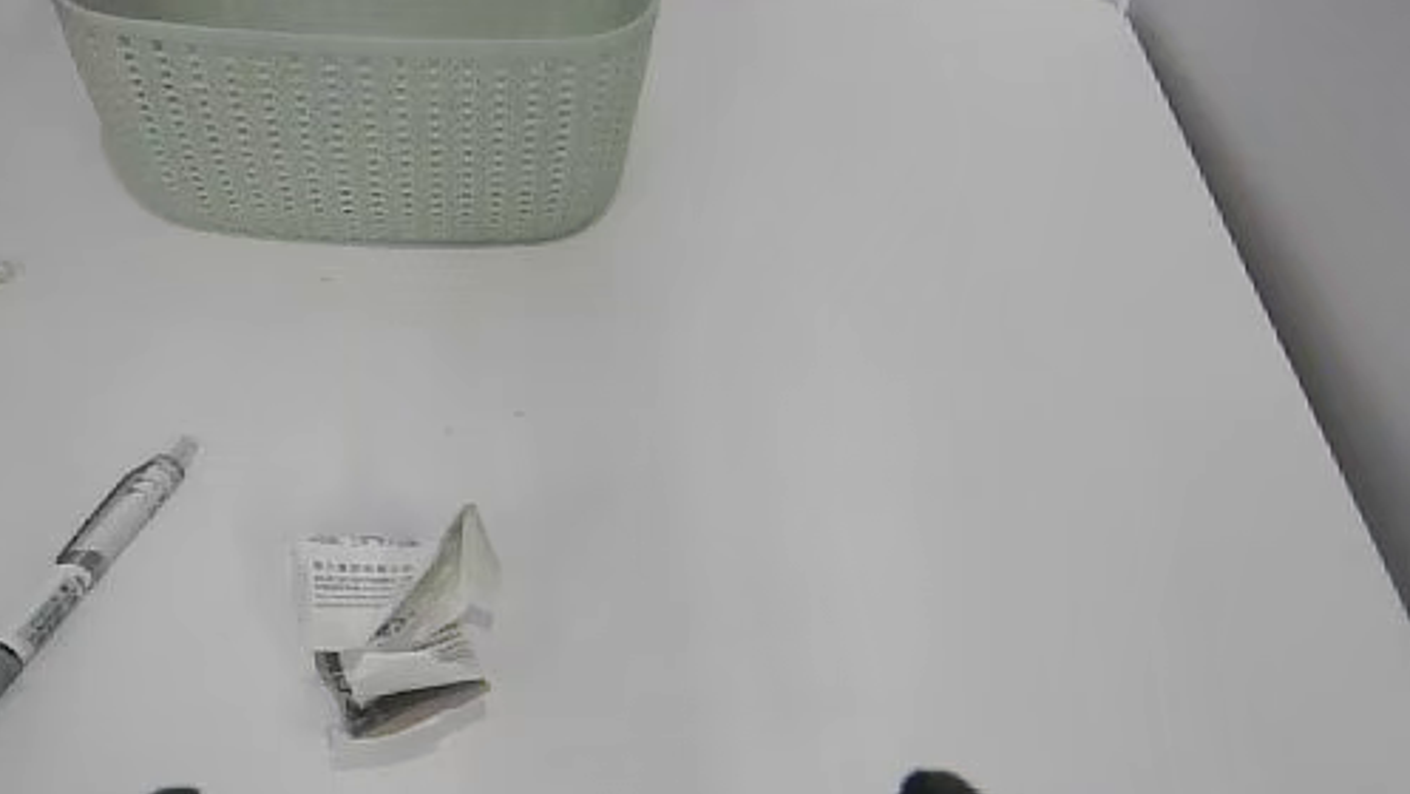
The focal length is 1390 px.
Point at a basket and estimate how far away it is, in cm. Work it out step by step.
Position in the image: (358, 109)
Edges: (95, 106), (636, 106)
Span in the image = 636 - 95 = 541 px
Real span ≈ 18.8 cm
Distance from the camera = focal length * real span / span in the image = 1390 * 18.8 / 541 = 48.3 cm
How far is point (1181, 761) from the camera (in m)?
0.398
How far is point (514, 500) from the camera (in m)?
0.449
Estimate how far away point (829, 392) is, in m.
0.485
